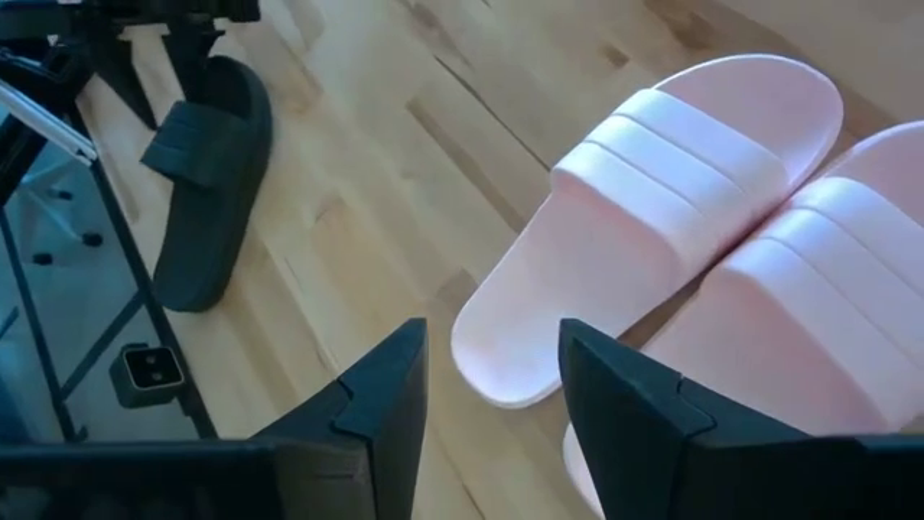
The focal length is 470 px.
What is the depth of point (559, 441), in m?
0.293
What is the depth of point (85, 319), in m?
1.832
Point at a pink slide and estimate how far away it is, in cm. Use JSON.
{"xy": [703, 150], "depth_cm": 23.6}
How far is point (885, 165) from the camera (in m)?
0.214
